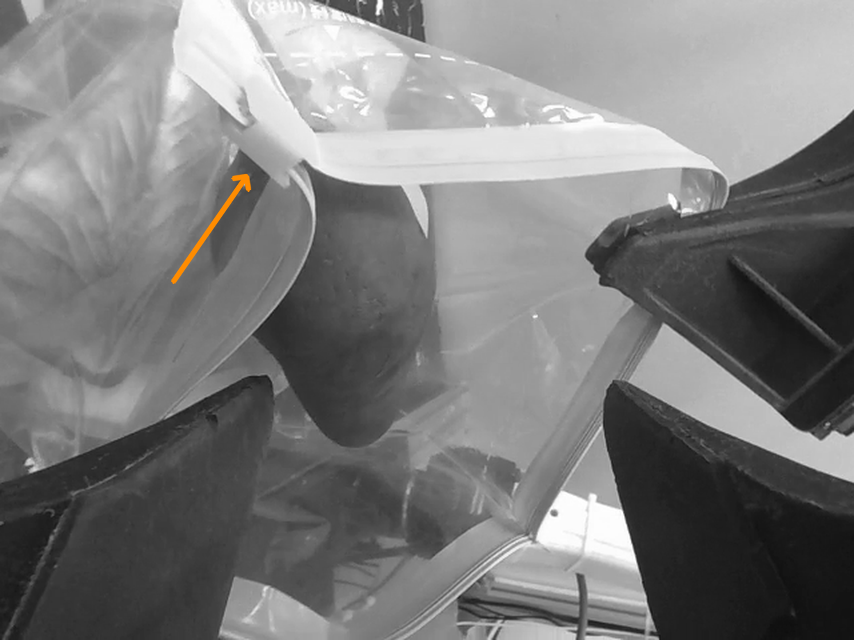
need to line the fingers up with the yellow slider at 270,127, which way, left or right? left
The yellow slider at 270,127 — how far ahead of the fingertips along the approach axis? 0.4 inches
